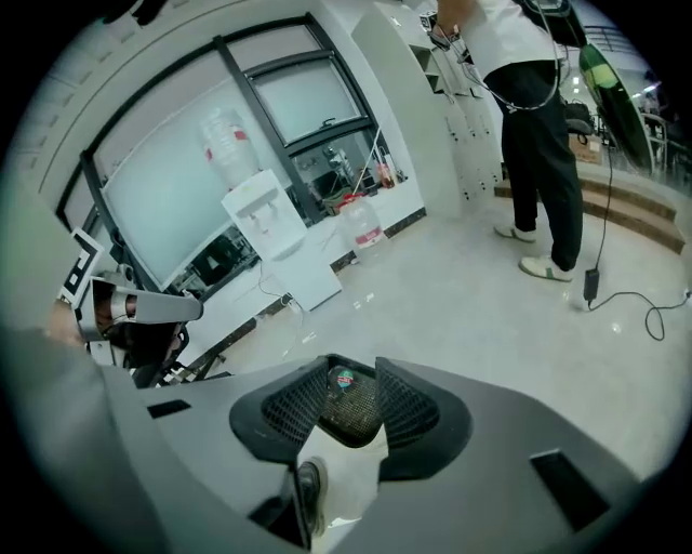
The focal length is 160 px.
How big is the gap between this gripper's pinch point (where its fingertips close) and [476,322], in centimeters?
67.9

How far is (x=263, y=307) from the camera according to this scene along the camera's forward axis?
123.9 cm

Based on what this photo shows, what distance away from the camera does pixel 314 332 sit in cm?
92.1

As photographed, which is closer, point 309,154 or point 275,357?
point 275,357

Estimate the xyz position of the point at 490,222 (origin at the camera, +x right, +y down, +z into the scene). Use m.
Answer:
(1.063, -0.423, 0.958)

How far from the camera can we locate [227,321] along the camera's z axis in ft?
3.820

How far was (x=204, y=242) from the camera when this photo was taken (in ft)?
3.860

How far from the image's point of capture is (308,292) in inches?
40.48

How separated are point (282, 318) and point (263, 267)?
413 mm

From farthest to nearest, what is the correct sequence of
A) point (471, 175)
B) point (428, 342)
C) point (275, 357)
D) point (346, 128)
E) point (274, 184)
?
point (346, 128) > point (471, 175) > point (275, 357) > point (274, 184) > point (428, 342)

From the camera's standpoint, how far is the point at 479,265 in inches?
28.98

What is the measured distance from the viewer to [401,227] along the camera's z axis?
4.773ft

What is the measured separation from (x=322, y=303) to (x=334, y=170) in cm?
123.2

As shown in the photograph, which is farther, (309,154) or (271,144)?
(309,154)

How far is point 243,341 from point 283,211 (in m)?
1.096

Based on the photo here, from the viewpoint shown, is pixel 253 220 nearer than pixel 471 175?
Yes

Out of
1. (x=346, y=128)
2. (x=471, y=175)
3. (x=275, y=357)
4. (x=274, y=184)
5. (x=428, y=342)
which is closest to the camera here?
(x=428, y=342)

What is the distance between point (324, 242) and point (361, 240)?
31.8 centimetres

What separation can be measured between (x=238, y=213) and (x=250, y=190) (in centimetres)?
13.0

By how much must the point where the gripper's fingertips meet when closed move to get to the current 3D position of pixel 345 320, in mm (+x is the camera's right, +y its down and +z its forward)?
(-9, 181, 782)

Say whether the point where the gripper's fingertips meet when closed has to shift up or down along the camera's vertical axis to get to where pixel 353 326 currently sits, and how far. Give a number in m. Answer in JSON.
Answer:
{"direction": "down", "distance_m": 0.195}

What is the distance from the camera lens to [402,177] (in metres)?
1.313

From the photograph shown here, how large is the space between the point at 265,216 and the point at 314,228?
0.567m

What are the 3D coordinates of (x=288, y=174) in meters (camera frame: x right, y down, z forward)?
(-0.509, -0.880, 1.198)

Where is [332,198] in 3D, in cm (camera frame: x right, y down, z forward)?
(-13.0, -65.5, 125.1)

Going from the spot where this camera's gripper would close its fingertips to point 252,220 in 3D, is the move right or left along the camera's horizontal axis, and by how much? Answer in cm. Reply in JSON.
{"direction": "left", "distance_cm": 49.2}

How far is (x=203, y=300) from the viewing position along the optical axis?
1.274 metres
